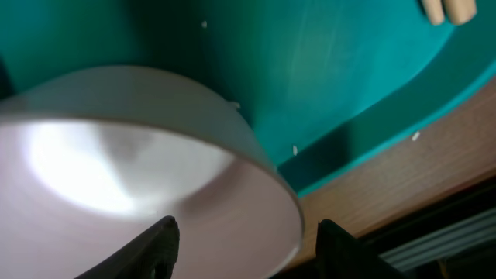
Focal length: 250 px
distance gripper fingertips→the teal plastic serving tray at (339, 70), in centimeters? Roughly is fine.
7 cm
